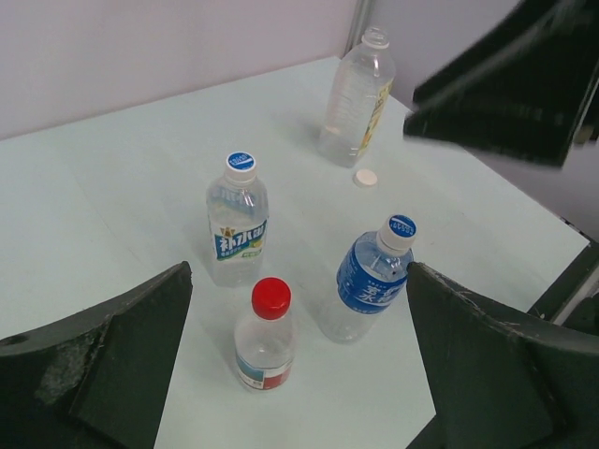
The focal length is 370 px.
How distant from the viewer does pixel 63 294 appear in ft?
1.457

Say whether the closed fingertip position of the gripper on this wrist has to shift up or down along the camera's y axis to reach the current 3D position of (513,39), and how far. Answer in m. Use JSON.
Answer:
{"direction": "up", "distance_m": 0.129}

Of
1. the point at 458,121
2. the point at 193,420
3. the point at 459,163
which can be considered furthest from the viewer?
the point at 459,163

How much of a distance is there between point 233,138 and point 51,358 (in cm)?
63.7

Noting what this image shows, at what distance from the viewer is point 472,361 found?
0.093m

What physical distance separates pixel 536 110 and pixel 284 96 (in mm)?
660

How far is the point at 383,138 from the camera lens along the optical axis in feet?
2.427

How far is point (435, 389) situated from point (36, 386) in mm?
109

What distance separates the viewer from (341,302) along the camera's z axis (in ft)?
1.279

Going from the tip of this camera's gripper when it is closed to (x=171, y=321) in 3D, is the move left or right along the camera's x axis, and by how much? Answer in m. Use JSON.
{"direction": "left", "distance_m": 0.044}

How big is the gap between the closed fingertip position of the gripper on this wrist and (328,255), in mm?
394

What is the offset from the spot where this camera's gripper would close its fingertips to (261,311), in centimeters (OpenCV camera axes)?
(-3.1, 5.0, 14.2)

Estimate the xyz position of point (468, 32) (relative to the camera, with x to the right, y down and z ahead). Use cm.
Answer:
(33.5, -39.4, 73.1)

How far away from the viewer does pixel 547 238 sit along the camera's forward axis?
25.08 inches

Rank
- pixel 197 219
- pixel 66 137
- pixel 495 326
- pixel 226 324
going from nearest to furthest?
pixel 495 326, pixel 226 324, pixel 197 219, pixel 66 137

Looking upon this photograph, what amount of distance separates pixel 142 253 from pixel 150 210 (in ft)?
0.256

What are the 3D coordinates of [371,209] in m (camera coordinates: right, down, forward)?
(0.114, -0.031, 0.611)

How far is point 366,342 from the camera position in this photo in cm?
46.6

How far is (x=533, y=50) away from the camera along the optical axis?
165 millimetres

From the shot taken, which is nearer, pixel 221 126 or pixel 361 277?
pixel 361 277

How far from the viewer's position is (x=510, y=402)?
0.076 metres

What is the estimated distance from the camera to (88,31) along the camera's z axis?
1.848 feet

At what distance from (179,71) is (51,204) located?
348mm

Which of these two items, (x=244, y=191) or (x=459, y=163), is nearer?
(x=244, y=191)

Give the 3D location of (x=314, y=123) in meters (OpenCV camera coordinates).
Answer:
(0.023, -0.211, 0.737)
